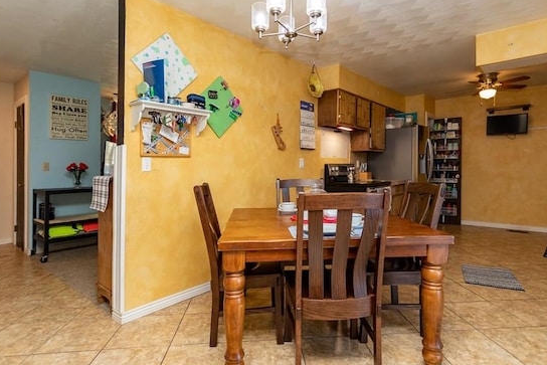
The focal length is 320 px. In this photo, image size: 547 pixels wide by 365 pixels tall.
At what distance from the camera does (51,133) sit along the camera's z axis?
4.33 metres

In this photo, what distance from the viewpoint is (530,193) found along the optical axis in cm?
529

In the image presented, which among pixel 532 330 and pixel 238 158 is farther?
pixel 238 158

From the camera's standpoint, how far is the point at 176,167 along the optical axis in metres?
2.65

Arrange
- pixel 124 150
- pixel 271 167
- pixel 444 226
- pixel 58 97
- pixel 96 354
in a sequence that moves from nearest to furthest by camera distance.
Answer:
pixel 96 354, pixel 124 150, pixel 271 167, pixel 58 97, pixel 444 226

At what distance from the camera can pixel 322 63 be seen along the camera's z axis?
157 inches

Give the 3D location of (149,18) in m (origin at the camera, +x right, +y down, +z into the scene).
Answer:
(-0.94, -1.25, 2.44)

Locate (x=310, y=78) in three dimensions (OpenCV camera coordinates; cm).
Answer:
(45, -127, 388)

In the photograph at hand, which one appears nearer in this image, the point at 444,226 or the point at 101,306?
the point at 101,306

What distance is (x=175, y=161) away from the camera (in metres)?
2.65

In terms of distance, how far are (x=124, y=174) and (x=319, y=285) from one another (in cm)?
164

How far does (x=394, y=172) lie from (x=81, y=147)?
4825 millimetres

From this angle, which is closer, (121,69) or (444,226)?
(121,69)

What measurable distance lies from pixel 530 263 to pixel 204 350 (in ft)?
12.1

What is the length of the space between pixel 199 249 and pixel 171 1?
2.05 meters

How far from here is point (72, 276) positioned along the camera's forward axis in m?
3.35

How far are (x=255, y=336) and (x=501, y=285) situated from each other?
2.37 metres

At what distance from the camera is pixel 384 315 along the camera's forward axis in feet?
7.71

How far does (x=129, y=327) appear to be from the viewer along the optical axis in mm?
2249

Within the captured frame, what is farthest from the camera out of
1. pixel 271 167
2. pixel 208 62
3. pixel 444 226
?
pixel 444 226

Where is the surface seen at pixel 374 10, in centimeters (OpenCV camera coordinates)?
(85, -144, 263)

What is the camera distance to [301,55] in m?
3.66

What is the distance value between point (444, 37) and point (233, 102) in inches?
87.9
